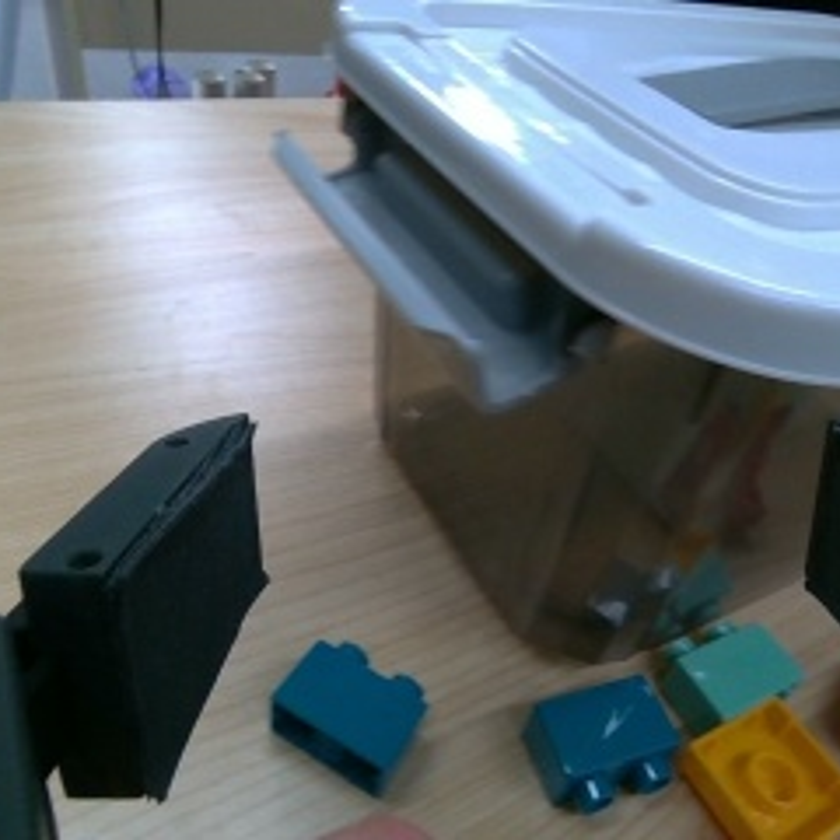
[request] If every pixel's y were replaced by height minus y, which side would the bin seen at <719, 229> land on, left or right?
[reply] Right.
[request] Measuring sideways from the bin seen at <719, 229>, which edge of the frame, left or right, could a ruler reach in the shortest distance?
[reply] Right.
